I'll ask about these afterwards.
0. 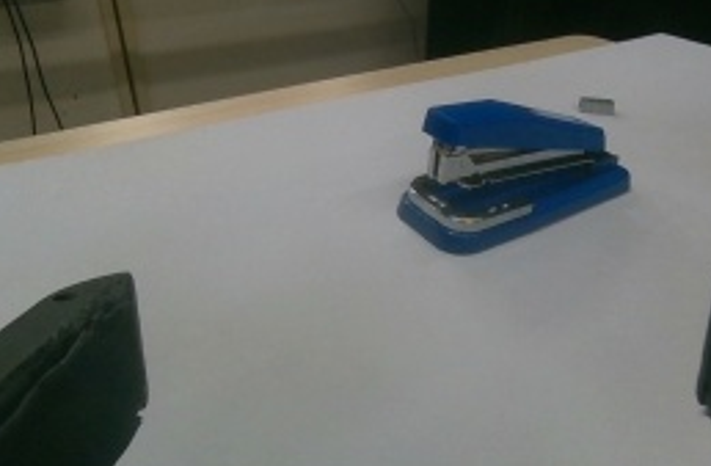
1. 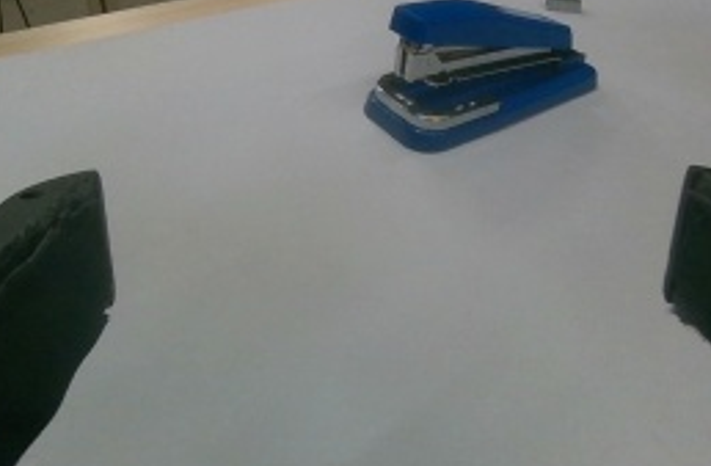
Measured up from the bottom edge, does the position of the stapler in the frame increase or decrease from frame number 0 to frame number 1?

increase

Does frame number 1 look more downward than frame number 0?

yes

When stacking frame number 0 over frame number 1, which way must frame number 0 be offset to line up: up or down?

up

